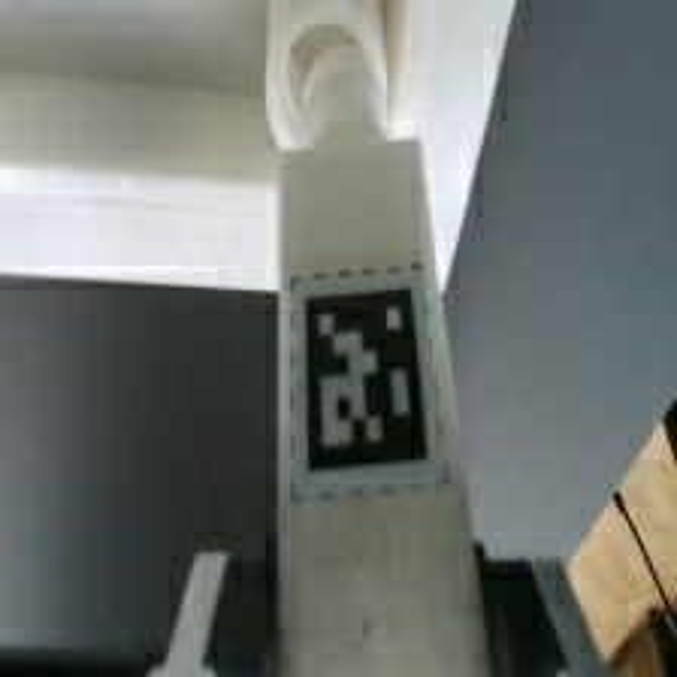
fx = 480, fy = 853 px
- How far is the point at (373, 71) to the point at (167, 340) in cm?
= 13.7
- Say the depth of the point at (222, 542). Answer in cm.
= 31.4
- how far is it the point at (37, 134) to the point at (222, 542)
Answer in cm.
= 20.5
- Estimate the distance between the camera and the point at (630, 596). Answer in cm.
= 184.4
- how far behind the point at (37, 134), depth-wise, is the point at (615, 237) in cm?
= 5.9
- In terms of distance from the camera, by what margin does the point at (167, 340) exceed the point at (521, 49) in cm?
= 6.0
